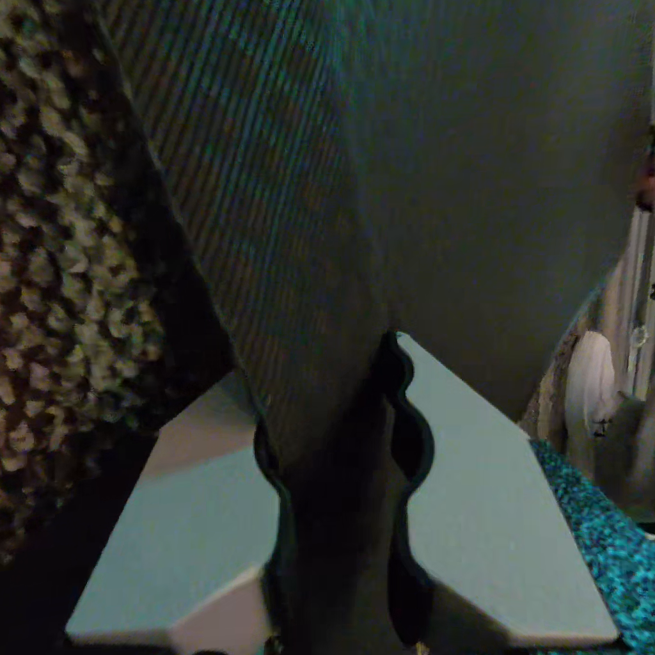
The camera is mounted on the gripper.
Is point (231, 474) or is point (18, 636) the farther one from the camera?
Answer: point (231, 474)
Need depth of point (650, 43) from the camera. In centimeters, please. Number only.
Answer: 61.3
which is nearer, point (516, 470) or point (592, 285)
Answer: point (516, 470)
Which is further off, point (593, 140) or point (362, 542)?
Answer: point (593, 140)
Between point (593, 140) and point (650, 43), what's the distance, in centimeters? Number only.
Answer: 25.0
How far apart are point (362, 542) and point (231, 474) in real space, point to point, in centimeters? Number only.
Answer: 8.7
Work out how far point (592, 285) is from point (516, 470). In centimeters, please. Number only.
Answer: 50.9
